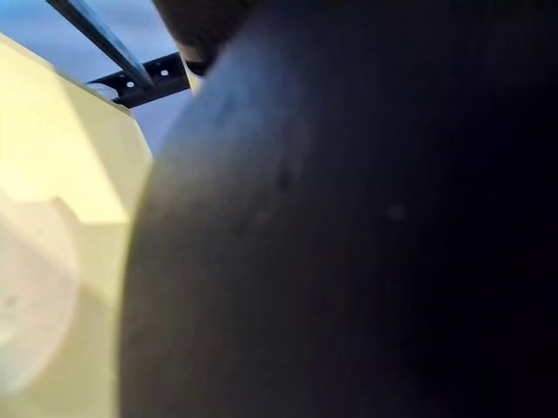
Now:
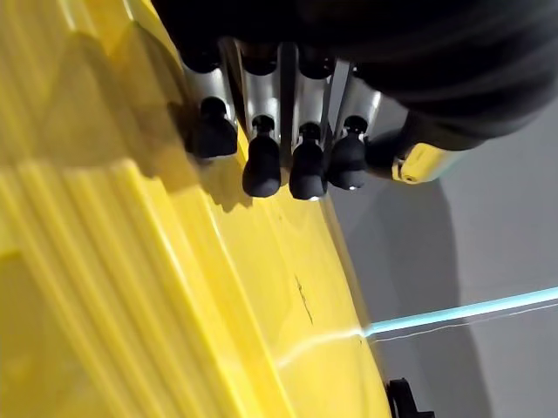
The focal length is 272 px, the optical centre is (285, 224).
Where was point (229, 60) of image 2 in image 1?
moved
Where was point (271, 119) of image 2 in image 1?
moved
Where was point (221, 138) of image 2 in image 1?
moved
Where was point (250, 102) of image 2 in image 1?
moved
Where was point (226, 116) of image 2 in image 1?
moved
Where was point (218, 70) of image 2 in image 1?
moved
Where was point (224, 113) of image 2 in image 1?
moved
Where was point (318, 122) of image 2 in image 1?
moved
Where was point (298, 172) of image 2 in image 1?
moved
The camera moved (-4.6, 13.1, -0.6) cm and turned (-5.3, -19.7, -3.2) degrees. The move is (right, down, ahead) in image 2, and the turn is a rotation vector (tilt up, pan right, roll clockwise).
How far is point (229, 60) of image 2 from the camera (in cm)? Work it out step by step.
In image 1: it moved, so can't triangulate
Depth: about 8.5 cm
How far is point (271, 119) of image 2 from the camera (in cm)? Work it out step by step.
In image 1: it moved, so can't triangulate
Depth: about 9.0 cm
